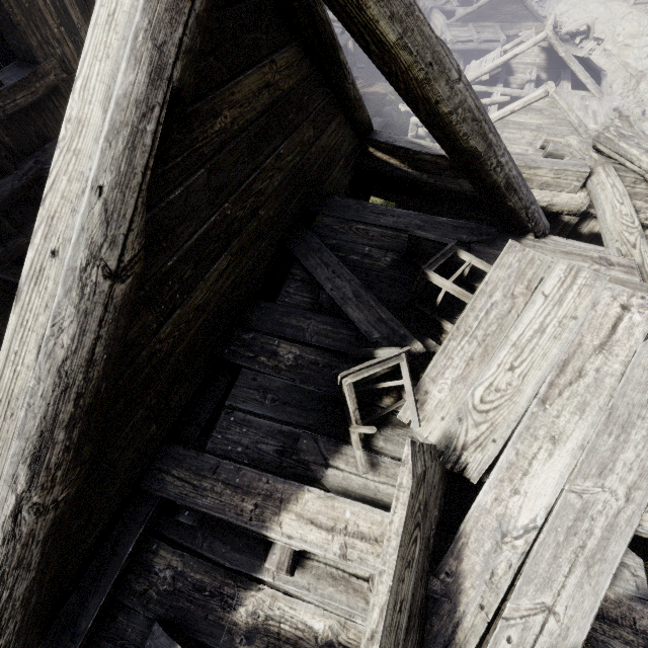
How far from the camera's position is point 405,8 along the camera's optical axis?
2141 millimetres

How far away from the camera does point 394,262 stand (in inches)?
153

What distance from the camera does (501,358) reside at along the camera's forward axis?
2459 millimetres

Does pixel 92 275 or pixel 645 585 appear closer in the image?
pixel 92 275

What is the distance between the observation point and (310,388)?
2.96m

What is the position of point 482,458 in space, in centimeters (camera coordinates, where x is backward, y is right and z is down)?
(-227, 111, 94)

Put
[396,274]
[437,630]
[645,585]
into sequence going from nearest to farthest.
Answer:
[437,630], [645,585], [396,274]

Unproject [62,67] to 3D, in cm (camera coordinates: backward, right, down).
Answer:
(-538, -435, -426)

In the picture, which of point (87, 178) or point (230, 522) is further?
point (230, 522)

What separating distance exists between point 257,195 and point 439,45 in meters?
1.83

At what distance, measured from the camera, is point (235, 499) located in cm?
241

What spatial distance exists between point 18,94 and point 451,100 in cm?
624

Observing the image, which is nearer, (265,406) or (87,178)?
(87,178)

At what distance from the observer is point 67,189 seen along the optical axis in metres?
1.39

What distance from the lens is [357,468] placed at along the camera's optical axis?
257 centimetres

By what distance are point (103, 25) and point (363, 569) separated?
10.7 ft

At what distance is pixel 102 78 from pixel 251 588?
311cm

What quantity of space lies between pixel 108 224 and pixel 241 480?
198 centimetres

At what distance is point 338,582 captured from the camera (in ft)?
7.47

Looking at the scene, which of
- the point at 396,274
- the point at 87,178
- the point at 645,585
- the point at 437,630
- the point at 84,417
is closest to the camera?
the point at 87,178

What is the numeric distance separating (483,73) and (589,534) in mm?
28416

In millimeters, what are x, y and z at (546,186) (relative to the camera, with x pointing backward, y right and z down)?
(-5895, 4043, -2496)

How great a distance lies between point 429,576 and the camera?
6.94ft
